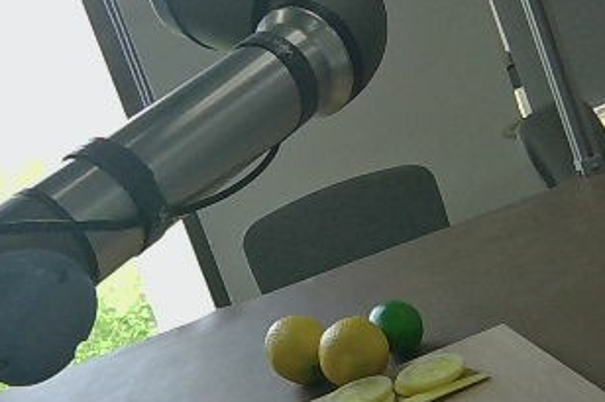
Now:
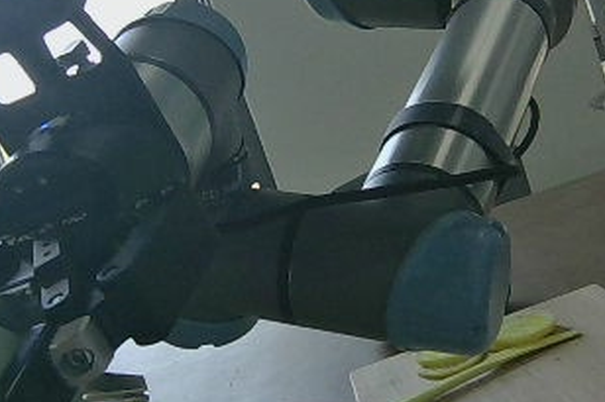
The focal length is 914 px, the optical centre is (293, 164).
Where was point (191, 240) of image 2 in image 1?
moved
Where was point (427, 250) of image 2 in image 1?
moved
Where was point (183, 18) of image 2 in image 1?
moved
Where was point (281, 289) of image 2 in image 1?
moved
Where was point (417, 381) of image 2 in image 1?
out of view
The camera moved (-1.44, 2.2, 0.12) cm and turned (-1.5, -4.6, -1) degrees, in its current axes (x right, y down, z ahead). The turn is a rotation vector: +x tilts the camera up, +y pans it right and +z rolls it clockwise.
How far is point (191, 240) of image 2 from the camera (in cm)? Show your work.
Match in image 1: it moved, so can't triangulate
Estimated depth ≈ 29.9 cm
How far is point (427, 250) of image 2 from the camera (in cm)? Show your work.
Match in image 1: it moved, so can't triangulate
Estimated depth ≈ 42.3 cm
